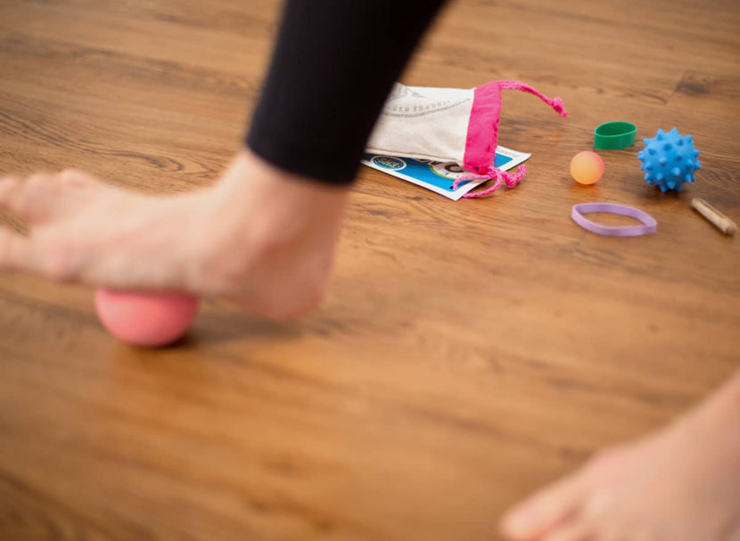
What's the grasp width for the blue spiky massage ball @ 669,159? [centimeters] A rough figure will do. 5
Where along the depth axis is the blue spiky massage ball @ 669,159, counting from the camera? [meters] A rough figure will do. 1.05
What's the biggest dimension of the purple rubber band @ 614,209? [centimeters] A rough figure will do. 7
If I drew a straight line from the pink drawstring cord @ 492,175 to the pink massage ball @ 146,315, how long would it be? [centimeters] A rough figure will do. 37
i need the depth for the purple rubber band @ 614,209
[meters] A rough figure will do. 1.06
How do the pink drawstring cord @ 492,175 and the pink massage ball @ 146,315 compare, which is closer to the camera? pink massage ball
